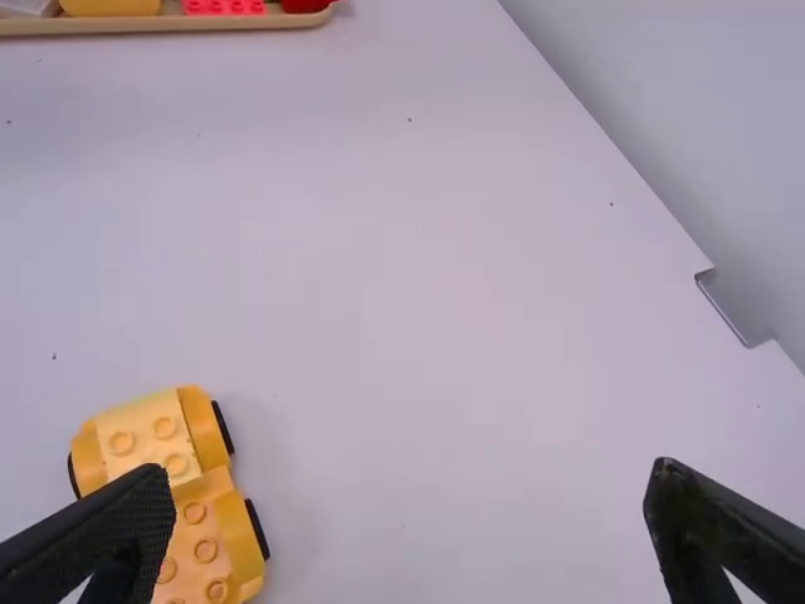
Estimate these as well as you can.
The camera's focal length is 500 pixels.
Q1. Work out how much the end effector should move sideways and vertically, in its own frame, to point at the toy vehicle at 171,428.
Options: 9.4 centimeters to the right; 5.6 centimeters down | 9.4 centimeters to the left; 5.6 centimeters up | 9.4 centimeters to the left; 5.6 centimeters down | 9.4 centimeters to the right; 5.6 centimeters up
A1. 9.4 centimeters to the left; 5.6 centimeters down

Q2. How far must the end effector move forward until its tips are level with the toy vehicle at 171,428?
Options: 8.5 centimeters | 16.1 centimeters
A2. 8.5 centimeters

